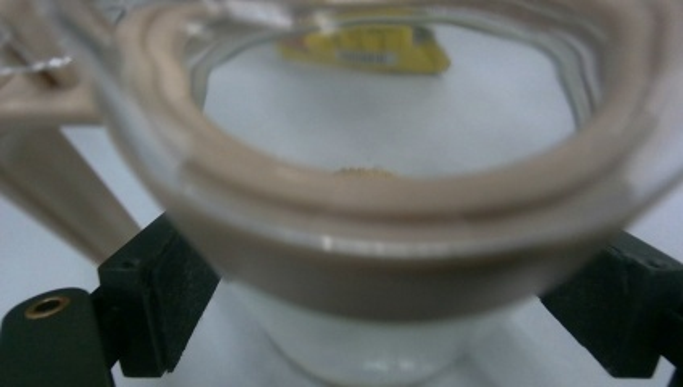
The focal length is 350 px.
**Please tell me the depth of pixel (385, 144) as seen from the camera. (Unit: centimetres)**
Pixel (385, 144) sits about 15.5 centimetres away.

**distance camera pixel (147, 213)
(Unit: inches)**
Looks like 5.2 inches.

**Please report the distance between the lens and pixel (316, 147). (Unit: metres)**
The depth is 0.156 metres.

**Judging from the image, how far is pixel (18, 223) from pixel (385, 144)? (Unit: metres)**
They're about 0.149 metres apart.

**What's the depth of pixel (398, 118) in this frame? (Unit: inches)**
Maybe 6.5 inches.

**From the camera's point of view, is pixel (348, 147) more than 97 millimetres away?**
yes

